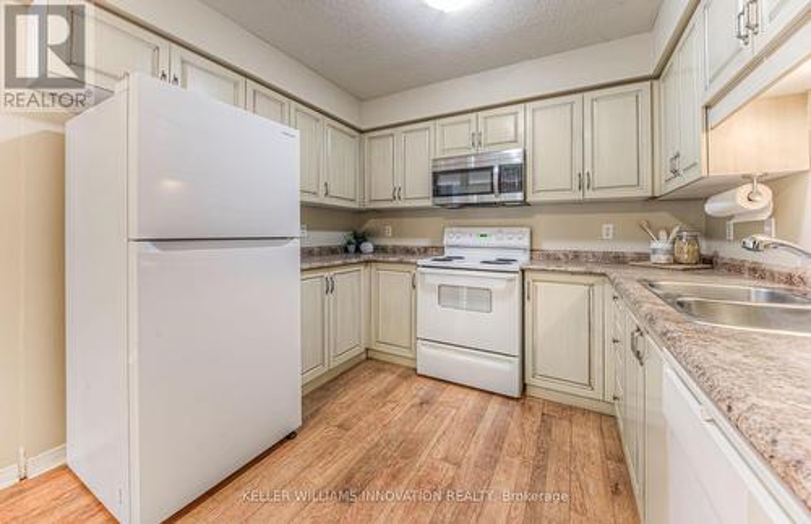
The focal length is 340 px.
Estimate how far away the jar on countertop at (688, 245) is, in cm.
207.0
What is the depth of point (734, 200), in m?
1.35
